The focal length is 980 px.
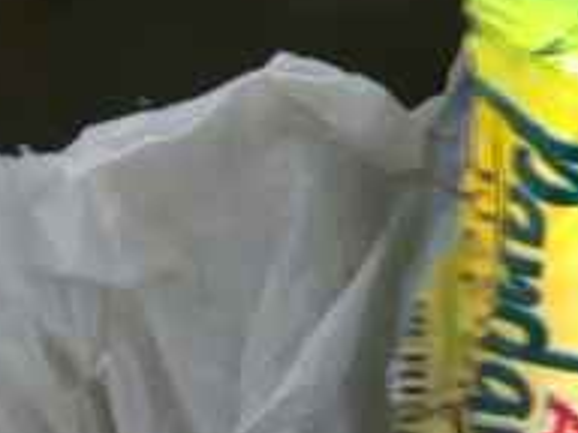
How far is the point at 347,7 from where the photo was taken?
12.8cm

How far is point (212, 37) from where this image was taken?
127mm

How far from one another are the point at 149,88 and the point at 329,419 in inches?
2.10

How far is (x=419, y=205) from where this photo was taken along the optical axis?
9.8 centimetres

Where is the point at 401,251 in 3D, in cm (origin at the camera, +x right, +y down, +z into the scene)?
(1.1, 0.3, 9.7)

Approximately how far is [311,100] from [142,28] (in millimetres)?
36

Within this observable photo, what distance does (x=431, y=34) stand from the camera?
12.7 centimetres

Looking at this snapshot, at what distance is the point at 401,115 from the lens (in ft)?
0.33

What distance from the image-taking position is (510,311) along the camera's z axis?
8.9 centimetres

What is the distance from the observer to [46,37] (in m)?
0.13

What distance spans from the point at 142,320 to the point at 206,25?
0.147ft

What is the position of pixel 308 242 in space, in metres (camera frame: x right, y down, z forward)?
(0.002, 0.003, 0.098)

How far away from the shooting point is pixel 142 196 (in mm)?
101

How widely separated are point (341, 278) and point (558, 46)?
0.03 metres

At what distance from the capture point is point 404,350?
92mm

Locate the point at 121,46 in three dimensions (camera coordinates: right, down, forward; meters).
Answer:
(-0.021, -0.021, 0.127)

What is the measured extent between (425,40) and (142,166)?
45 millimetres

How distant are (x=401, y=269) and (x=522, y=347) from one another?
0.01 metres
